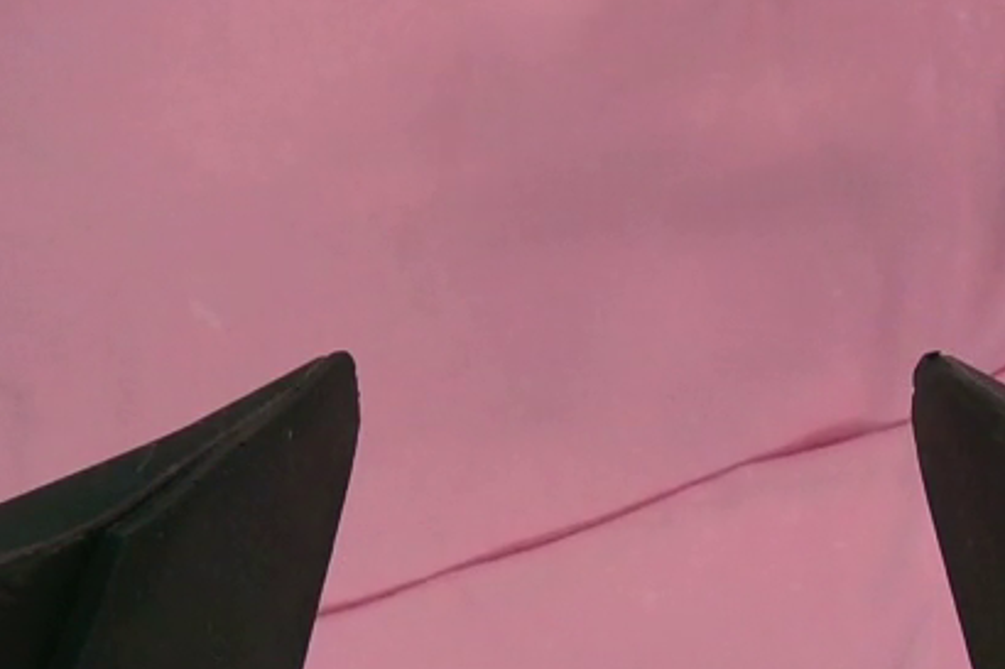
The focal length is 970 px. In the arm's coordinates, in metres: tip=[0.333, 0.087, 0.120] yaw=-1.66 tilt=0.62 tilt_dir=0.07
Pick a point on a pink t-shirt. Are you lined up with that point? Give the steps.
Pink t-shirt: pixel (604, 52)
Spot straight below the gripper: (684, 225)
Offset right in the picture: about -0.020 m
Offset up in the picture: about 0.045 m
Picture right, in the arm's axes = (cos(yaw), sin(yaw)) = (cos(-1.66), sin(-1.66)) = (-0.089, -0.996)
Picture up, in the arm's axes = (-sin(yaw), cos(yaw)) = (0.996, -0.089)
Move = offset right * picture right + offset up * picture up = -0.020 * (-0.089, -0.996) + 0.045 * (0.996, -0.089) = (0.047, 0.016) m
New position = tip + move = (0.333, 0.087) + (0.047, 0.016) = (0.380, 0.103) m
Distance to move = sqrt(0.047^2 + 0.016^2) = 0.050 m
Lined up (within 0.02 m)? 0.050 >= 0.02, so no
